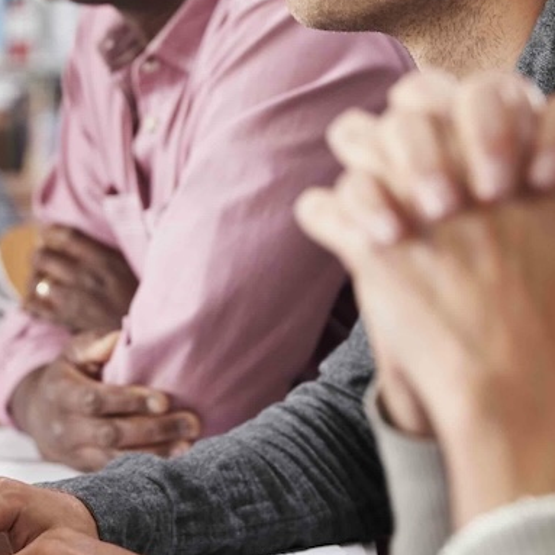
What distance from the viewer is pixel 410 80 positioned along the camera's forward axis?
709 millimetres

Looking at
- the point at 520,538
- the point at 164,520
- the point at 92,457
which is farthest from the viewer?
the point at 92,457

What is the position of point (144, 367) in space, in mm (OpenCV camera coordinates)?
(-131, 88, 1662)

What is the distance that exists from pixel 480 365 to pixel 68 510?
57cm

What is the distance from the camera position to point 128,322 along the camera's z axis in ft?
5.60

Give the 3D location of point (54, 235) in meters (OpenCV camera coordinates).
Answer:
(-0.26, -0.05, 2.00)

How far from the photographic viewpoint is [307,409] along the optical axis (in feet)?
4.47

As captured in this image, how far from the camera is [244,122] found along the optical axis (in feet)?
5.63

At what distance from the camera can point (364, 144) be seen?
693 millimetres

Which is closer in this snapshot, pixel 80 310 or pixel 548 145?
pixel 548 145

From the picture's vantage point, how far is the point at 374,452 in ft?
4.46

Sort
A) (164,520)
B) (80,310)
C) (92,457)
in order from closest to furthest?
(164,520), (92,457), (80,310)

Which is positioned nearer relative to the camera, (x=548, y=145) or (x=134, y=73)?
(x=548, y=145)

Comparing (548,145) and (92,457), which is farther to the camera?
(92,457)

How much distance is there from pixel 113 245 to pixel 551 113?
1.38m

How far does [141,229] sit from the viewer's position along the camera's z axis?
1.96m

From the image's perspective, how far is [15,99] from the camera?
5.44m

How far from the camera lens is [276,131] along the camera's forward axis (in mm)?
1712

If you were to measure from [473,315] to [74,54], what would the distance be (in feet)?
5.37

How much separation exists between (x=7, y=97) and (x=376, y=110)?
390 cm

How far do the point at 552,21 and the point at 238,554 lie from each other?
1.51 feet

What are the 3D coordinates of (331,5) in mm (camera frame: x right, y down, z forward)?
(43, -219, 1357)

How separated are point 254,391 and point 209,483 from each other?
39 centimetres
